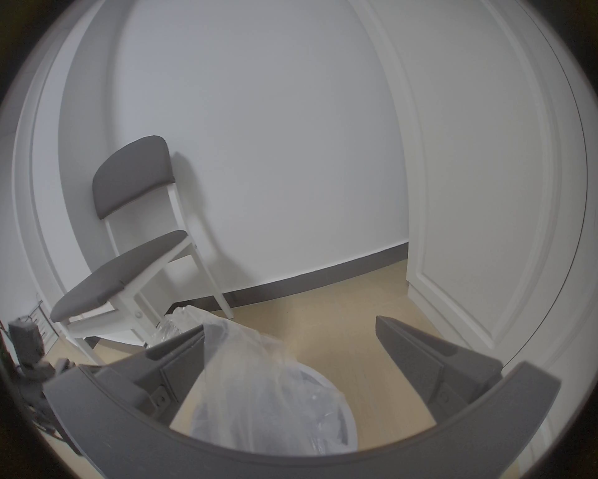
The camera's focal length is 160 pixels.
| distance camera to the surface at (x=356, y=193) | 0.569 metres |
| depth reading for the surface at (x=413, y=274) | 0.436 metres |
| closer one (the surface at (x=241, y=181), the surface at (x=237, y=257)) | The surface at (x=241, y=181) |
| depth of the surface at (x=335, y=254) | 0.656 metres |
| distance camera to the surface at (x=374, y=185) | 0.562 metres |
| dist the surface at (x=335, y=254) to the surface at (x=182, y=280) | 0.697 metres |
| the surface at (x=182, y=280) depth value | 0.629 metres |
